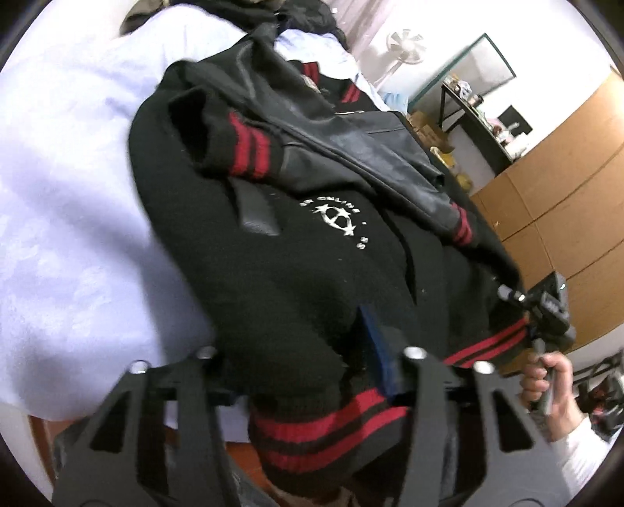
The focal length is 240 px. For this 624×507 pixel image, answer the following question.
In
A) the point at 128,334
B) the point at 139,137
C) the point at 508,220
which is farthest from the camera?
the point at 508,220

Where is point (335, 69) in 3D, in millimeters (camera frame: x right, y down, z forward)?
(92, -638, 659)

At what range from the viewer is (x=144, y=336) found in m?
0.09

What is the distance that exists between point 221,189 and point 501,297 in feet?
1.13

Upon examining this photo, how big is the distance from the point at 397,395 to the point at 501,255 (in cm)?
36.0

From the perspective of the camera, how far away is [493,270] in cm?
30.4

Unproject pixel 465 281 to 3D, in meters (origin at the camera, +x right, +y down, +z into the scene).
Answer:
(0.209, 0.041, 0.271)

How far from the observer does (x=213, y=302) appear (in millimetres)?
90

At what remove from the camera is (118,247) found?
0.09 m

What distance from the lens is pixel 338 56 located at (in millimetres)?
774

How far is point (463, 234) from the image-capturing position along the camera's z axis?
12.05 inches

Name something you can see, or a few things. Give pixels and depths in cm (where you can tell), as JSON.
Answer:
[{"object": "standing fan", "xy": [403, 43]}, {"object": "leather sleeves", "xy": [366, 156]}, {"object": "pale lavender sheet", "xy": [66, 203]}, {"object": "black varsity jacket", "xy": [312, 250]}, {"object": "cluttered black shelf", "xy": [481, 134]}, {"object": "white circular emblem", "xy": [337, 218], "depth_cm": 18.2}]

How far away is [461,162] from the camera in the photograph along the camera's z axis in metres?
1.82

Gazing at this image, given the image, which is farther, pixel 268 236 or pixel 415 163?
pixel 415 163

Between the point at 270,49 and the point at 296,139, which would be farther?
the point at 270,49

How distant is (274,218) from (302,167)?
0.205 feet

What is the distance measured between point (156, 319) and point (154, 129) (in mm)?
121

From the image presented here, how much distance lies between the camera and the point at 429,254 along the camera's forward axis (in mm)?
249
